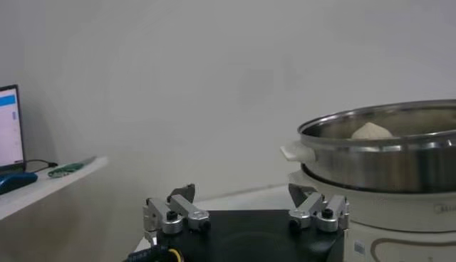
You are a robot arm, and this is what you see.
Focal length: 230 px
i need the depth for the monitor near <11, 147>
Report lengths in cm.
Approx. 65.1 cm
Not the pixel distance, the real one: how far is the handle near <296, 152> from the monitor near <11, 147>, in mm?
Approx. 770 mm
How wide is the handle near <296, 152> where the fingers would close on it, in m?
Approx. 0.056 m
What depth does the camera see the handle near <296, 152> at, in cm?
Approx. 39.0 cm
